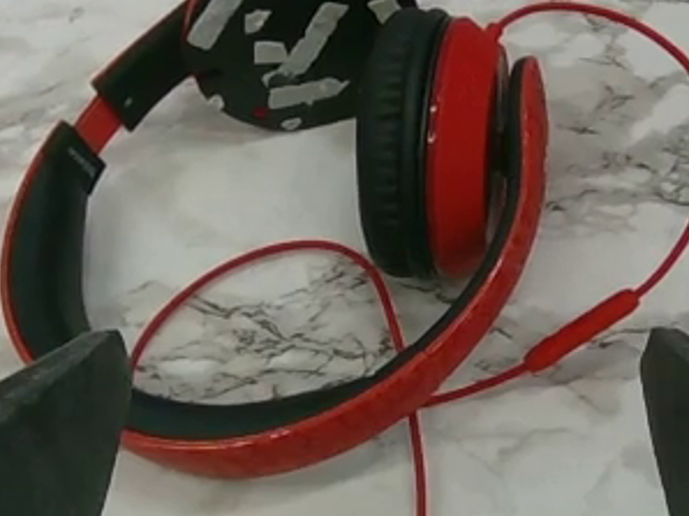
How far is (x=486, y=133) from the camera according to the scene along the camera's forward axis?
0.275 metres

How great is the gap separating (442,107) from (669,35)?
0.172 m

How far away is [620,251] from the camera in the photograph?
13.08 inches

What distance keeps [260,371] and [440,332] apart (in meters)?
0.081

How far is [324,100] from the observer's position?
0.362 metres

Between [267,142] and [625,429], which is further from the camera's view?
[267,142]

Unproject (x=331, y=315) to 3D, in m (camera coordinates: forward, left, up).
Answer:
(0.329, 0.004, -0.021)

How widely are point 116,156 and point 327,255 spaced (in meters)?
0.100

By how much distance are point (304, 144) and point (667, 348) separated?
251mm

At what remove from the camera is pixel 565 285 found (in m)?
0.327

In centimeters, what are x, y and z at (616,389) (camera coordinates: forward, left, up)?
(30.5, -9.3, -4.5)

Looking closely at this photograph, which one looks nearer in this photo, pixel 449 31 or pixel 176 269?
pixel 449 31

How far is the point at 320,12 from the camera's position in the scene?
12.88 inches

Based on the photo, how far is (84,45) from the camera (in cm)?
40.9

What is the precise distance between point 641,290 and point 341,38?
14.3 centimetres

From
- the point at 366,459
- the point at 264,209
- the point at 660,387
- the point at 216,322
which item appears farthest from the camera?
the point at 264,209

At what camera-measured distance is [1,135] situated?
15.14 inches

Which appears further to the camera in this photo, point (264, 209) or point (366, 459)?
point (264, 209)

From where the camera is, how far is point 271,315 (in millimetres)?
331

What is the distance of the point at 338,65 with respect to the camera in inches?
13.75

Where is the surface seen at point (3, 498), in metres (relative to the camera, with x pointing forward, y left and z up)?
(0.107, 0.039, -0.027)

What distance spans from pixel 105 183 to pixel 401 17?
0.471 feet

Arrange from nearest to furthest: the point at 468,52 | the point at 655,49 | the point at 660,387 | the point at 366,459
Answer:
the point at 660,387, the point at 468,52, the point at 366,459, the point at 655,49
